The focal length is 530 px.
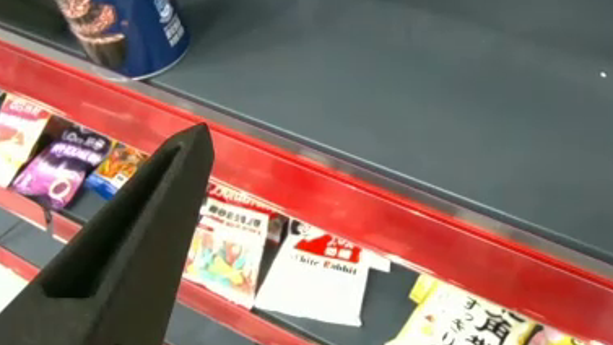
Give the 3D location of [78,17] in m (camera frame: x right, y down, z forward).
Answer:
(-0.123, -0.086, 0.310)

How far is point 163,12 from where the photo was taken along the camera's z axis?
329mm

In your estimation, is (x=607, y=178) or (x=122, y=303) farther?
(x=607, y=178)

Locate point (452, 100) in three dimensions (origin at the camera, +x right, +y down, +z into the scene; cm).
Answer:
(8.7, -4.3, 31.0)

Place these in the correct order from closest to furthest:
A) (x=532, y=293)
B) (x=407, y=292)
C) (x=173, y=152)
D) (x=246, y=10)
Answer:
(x=173, y=152) < (x=532, y=293) < (x=246, y=10) < (x=407, y=292)

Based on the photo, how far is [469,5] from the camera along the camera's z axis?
0.363 metres

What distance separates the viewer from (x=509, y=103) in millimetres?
302

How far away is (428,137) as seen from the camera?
295mm

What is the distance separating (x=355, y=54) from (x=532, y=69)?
0.368 feet

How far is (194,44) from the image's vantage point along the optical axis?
1.232 ft

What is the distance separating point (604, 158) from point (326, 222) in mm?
156

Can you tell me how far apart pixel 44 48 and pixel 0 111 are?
703 millimetres

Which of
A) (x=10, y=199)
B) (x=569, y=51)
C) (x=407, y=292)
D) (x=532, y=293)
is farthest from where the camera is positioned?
(x=10, y=199)

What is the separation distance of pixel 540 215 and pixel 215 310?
561mm

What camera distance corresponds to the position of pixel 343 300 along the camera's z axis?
67.1cm

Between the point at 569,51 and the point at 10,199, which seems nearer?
the point at 569,51

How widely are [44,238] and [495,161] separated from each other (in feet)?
4.040

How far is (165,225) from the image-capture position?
4.04 inches

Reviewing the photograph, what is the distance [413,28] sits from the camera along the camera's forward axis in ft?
1.165

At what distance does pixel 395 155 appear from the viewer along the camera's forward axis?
29.1 centimetres

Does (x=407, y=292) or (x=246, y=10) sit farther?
(x=407, y=292)

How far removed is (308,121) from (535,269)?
149 millimetres

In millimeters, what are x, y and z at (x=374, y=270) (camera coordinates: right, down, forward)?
(91, 129, 702)
